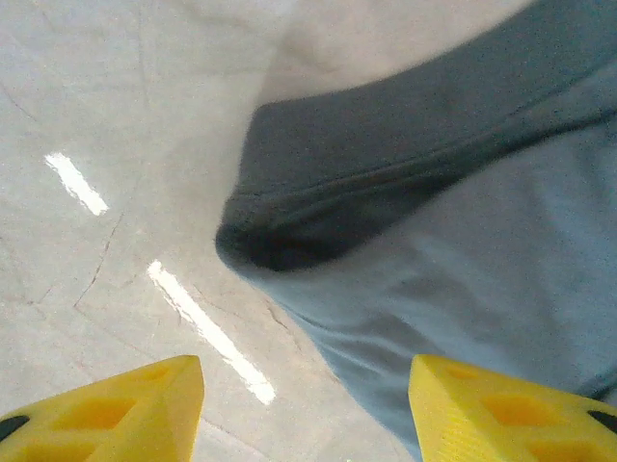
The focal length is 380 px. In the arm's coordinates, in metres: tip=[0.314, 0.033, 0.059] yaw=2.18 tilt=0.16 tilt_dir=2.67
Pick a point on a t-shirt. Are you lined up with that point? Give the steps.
T-shirt: pixel (453, 241)
Going straight down, the gripper lands at: (290, 303)
Error right in the picture: about 0.053 m
Error up in the picture: about 0.019 m
Picture right, in the arm's axes = (cos(yaw), sin(yaw)) = (cos(2.18), sin(2.18)) = (-0.572, 0.820)
Picture up, in the arm's axes = (-sin(yaw), cos(yaw)) = (-0.820, -0.572)
Move = error right * picture right + error up * picture up = 0.053 * (-0.572, 0.820) + 0.019 * (-0.820, -0.572) = (-0.046, 0.033) m
New position = tip + move = (0.314, 0.033) + (-0.046, 0.033) = (0.268, 0.066) m
Length of the move = sqrt((-0.046)^2 + 0.033^2) = 0.057 m
Lined up (within 0.02 m)? 0.057 >= 0.02, so no
